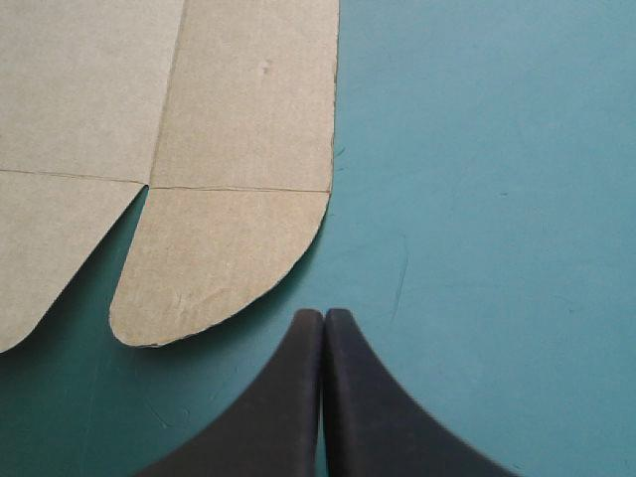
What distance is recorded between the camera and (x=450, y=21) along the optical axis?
28.8 centimetres

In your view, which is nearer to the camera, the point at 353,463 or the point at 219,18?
the point at 353,463

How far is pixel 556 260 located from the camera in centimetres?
21.7

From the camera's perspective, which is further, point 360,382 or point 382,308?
point 382,308

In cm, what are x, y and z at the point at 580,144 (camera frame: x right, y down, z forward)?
(13.0, -3.5, 24.5)

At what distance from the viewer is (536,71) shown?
0.27 m

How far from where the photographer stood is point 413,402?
80mm

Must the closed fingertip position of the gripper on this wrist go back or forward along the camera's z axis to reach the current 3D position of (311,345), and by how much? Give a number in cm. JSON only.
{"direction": "back", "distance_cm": 2.5}

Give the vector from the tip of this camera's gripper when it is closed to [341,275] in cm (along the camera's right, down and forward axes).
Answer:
(1.0, -0.5, 9.8)

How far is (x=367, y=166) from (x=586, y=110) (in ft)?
0.39

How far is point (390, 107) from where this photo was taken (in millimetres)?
261

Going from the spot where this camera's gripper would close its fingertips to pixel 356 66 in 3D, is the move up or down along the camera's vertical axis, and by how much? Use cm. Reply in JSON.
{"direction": "up", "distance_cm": 11.5}

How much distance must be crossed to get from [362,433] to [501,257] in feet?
0.56

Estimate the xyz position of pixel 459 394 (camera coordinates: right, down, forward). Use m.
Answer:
(0.057, 0.071, 0.198)

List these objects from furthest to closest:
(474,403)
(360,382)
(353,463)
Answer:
1. (474,403)
2. (360,382)
3. (353,463)

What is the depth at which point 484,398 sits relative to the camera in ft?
0.64

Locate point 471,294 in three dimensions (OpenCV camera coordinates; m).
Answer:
(0.068, 0.035, 0.216)

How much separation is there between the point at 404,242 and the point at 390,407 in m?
0.16

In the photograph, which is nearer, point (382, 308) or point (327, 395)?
point (327, 395)

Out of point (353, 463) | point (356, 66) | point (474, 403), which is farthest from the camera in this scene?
point (356, 66)

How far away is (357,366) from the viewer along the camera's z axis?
90 mm

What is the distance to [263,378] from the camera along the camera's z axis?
0.09 metres

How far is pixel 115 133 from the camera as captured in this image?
0.26 meters

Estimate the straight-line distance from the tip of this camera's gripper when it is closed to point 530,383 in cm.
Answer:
11.6

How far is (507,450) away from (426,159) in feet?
0.43

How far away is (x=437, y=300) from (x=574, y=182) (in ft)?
0.29
